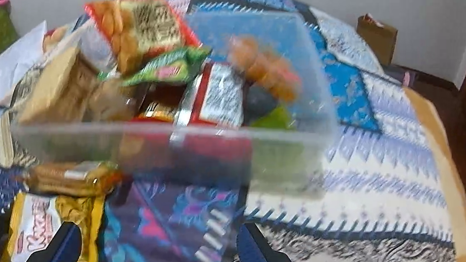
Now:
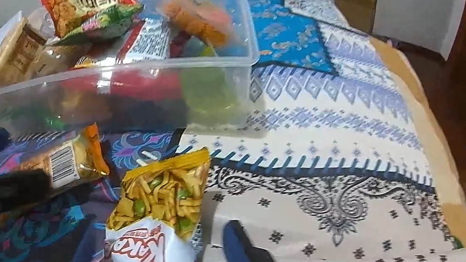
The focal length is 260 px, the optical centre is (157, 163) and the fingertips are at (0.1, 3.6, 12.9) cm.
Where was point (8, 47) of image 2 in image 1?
[62, 78]
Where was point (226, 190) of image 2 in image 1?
[294, 255]
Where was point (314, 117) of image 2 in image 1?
[365, 181]
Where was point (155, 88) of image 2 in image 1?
[233, 151]
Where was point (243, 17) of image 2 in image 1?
[316, 80]
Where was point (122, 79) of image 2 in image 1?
[201, 140]
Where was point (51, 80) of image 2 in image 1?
[119, 129]
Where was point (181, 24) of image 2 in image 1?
[252, 77]
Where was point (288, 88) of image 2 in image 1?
[342, 149]
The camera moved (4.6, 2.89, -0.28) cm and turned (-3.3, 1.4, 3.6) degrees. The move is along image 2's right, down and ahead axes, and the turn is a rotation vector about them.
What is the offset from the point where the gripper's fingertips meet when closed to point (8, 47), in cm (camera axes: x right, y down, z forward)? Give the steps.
In image 1: (62, 78)
Lens distortion: too large to triangulate
Estimated depth ≈ 18.4 cm
Right of the camera ≈ -13.0 cm
Down from the camera ≈ -10.2 cm
From the fingertips = (right, down, depth) − fingertips = (-13.0, -10.2, 18.4) − (0.1, 3.6, 12.9) = (-13.1, -13.8, 5.5) cm
Between the fingers? no
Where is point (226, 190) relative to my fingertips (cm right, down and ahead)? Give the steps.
In image 1: (294, 255)
Lens distortion: too large to triangulate
Estimated depth ≈ 14.8 cm
Right of the camera ≈ 4.1 cm
Down from the camera ≈ 1.6 cm
From the fingertips = (right, down, depth) − fingertips = (4.1, 1.6, 14.8) − (0.1, 3.6, 12.9) = (4.0, -2.0, 1.9) cm
Between the fingers? no
